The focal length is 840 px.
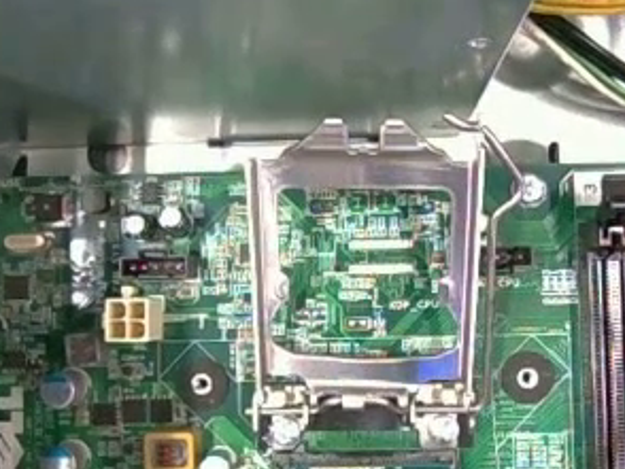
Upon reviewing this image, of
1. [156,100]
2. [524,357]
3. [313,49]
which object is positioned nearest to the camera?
[313,49]

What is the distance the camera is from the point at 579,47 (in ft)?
0.610

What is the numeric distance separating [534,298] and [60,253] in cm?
11.2

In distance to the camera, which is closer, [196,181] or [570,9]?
[570,9]

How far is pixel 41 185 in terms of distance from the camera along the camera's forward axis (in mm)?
204

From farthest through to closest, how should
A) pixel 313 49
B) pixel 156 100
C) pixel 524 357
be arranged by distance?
pixel 524 357, pixel 156 100, pixel 313 49

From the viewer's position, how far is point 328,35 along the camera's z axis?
12.7cm

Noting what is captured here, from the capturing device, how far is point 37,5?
113mm

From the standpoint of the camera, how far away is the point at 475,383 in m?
0.192

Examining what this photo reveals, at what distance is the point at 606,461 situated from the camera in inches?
7.26

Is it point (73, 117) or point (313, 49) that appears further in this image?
point (73, 117)

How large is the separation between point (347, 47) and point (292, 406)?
0.299ft

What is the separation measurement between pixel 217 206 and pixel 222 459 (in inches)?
2.29

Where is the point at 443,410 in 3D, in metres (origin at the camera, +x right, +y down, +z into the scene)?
(0.030, 0.040, 0.189)

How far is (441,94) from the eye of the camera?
16.5 centimetres

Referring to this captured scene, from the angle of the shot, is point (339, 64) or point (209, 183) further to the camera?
point (209, 183)

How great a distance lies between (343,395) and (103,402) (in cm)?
5.7

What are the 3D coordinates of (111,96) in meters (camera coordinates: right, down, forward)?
(-0.039, -0.027, 0.163)

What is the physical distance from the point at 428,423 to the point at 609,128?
0.084 m

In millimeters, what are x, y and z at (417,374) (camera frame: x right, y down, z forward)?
(24, 31, 187)

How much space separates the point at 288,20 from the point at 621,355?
11.6 centimetres

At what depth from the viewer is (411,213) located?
19.7 centimetres

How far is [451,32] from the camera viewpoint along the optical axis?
0.415ft
